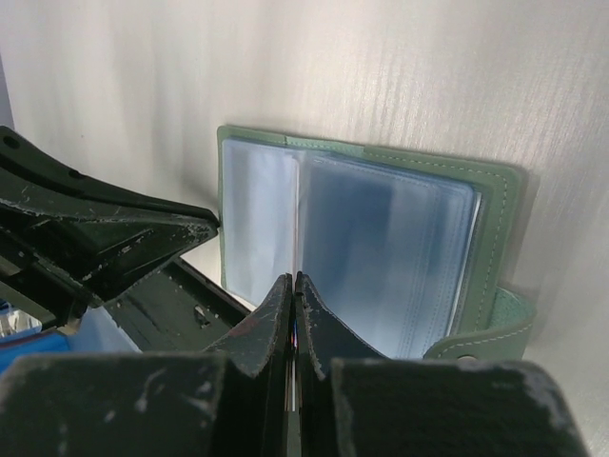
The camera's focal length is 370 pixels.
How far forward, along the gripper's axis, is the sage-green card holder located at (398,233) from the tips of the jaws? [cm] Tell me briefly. 1.1 centimeters from the fingertips.
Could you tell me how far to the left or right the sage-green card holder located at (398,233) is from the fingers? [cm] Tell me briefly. Around 4.0 centimeters to the right.
